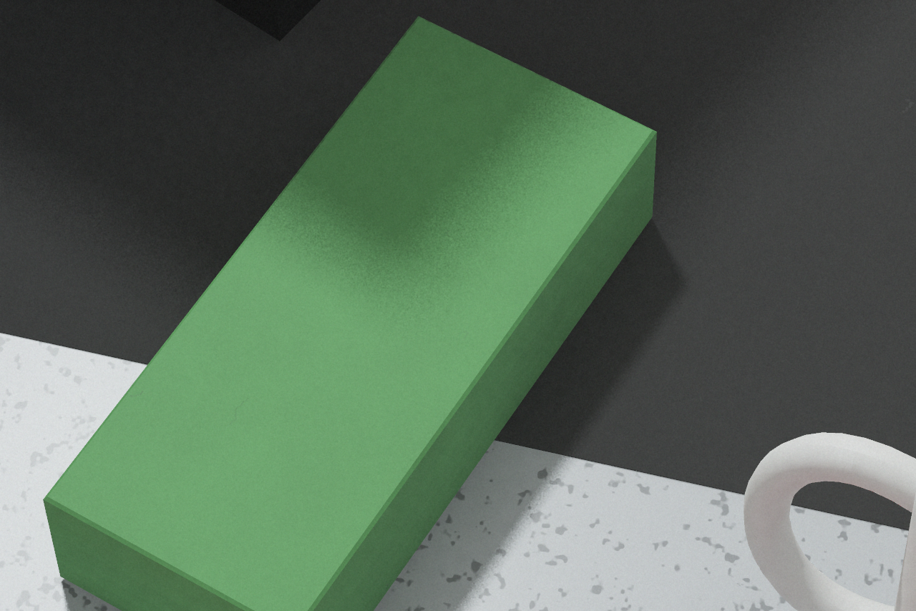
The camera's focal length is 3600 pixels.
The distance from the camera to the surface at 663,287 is 0.867 meters.
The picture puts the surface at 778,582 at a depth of 0.781 meters.
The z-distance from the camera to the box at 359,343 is 0.815 meters.
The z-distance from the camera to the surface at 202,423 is 0.805 meters.
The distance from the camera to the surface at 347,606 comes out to 0.800 meters.
